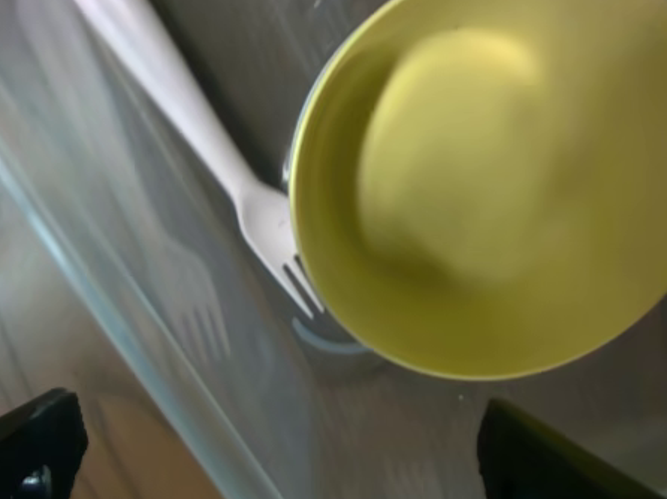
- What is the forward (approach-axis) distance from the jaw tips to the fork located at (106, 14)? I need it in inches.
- 5.1 inches forward.
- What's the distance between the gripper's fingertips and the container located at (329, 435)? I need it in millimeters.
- Estimated at 152 millimeters.
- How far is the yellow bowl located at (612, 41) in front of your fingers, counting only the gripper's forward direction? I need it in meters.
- About 0.073 meters.
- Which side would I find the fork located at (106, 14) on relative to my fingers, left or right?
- Pretty sure it's left.
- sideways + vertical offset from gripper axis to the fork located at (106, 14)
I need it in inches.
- It's 2.5 inches left and 3.1 inches up.
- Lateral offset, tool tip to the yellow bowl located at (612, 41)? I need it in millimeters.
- It comes to 92 millimeters right.
